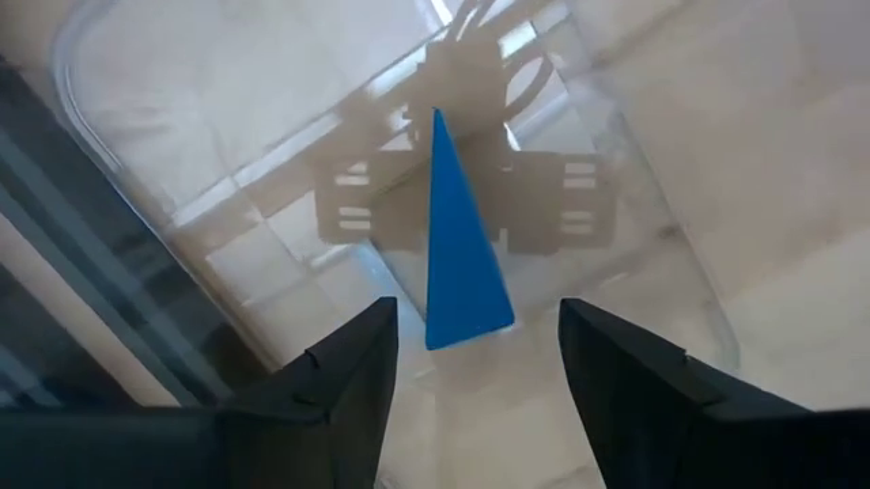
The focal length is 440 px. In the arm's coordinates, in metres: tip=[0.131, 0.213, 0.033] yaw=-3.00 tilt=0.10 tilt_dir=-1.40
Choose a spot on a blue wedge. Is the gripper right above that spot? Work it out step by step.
Blue wedge: pixel (456, 258)
Where the gripper would land: (476, 312)
Error right in the image ≈ -0.006 m
Error up in the image ≈ 0.015 m
Image right, in the arm's axes = (cos(yaw), sin(yaw)) = (cos(-3.00), sin(-3.00)) = (-0.990, -0.141)
Image up, in the arm's axes = (-sin(yaw), cos(yaw)) = (0.141, -0.990)
Move = error right × image right + error up × image up = -0.006 × (-0.990, -0.141) + 0.015 × (0.141, -0.990) = (0.008, -0.014) m
New position = tip + move = (0.131, 0.213) + (0.008, -0.014) = (0.139, 0.199) m
Distance to move = √(0.008² + (-0.014)²) = 0.016 m
Lined up (within 0.02 m)? 0.016 < 0.02, so yes
